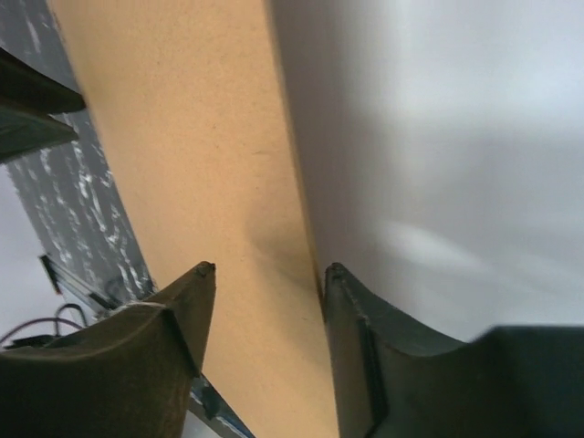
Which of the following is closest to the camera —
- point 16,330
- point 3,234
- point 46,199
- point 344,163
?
point 344,163

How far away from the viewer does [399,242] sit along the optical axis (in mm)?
184

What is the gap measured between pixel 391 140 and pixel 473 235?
0.05 metres

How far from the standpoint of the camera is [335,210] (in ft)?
0.66

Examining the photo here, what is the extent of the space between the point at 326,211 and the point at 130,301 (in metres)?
0.40

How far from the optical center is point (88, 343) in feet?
0.23

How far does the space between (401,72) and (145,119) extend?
0.486 ft

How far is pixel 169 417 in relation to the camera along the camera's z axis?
0.09 meters

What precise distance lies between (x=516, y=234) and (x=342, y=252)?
87 millimetres

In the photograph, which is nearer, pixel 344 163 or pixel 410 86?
pixel 410 86

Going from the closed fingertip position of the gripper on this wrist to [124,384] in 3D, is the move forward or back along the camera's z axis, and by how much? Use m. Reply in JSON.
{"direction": "back", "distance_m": 0.090}

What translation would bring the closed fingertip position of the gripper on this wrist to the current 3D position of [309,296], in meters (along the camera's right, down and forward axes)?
(0.017, 0.013, 0.018)

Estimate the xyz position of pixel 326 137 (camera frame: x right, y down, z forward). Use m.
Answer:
(0.016, -0.038, 0.187)

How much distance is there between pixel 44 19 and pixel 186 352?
0.36m

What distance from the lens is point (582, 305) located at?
0.14 m

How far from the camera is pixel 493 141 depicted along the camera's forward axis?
13.9 cm

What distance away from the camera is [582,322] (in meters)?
0.14

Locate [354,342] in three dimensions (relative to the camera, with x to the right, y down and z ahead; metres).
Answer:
(0.012, 0.023, 0.074)

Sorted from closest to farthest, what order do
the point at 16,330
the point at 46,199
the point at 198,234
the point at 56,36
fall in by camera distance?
the point at 198,234 < the point at 56,36 < the point at 46,199 < the point at 16,330

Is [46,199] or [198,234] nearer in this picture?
[198,234]

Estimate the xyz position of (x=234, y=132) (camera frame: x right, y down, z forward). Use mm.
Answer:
(-24, -35, 163)

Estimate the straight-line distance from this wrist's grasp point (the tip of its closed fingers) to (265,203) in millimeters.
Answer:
31

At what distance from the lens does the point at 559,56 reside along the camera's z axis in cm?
11.7

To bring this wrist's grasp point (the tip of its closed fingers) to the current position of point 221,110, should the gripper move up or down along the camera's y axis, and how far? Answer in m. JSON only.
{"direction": "up", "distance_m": 0.064}

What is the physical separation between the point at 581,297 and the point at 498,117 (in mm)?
71

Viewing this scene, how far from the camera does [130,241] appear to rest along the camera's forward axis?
416mm

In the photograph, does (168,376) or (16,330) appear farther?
(16,330)
